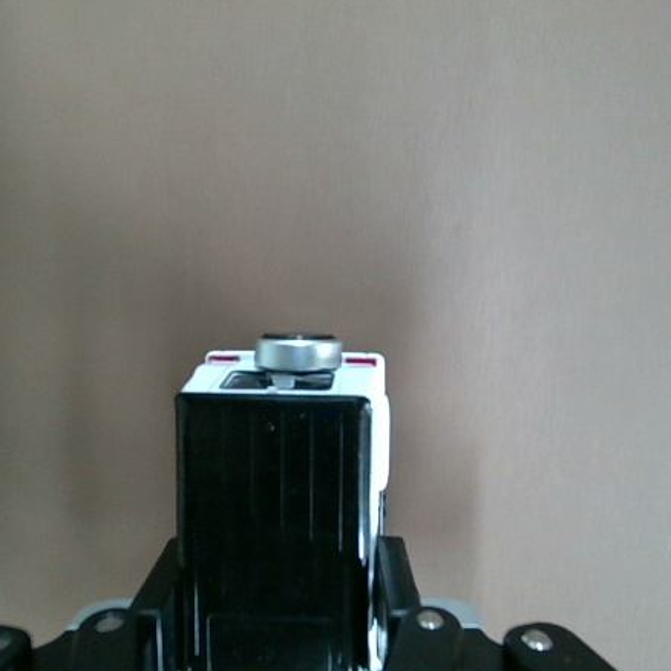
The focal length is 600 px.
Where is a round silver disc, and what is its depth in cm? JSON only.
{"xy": [281, 353], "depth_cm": 13.0}
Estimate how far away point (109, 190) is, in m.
0.170
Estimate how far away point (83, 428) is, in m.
0.176
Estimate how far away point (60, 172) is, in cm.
17.1
